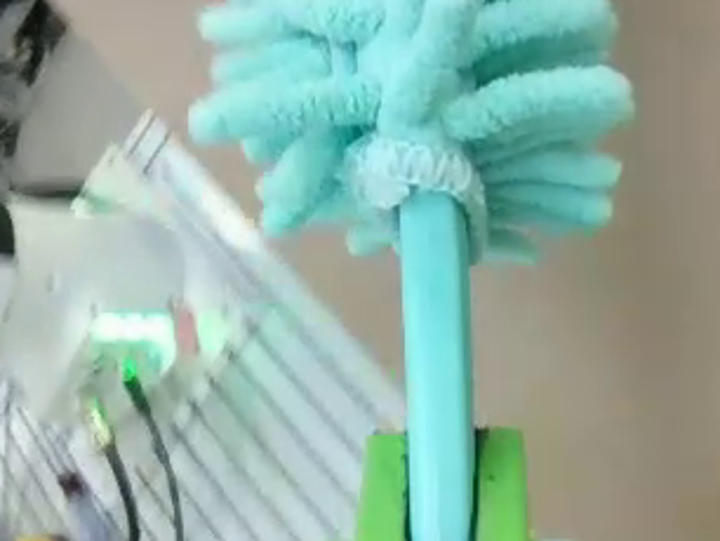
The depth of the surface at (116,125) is 75.6 inches.
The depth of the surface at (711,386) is 14.2 inches.
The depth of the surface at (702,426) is 14.2 inches.
